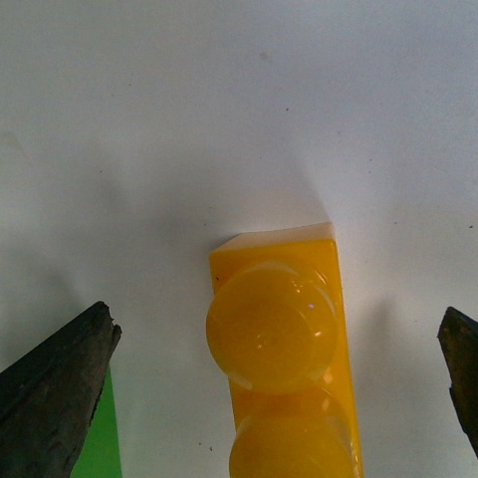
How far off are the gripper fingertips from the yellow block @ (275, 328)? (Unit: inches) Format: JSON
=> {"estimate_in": 1.0}
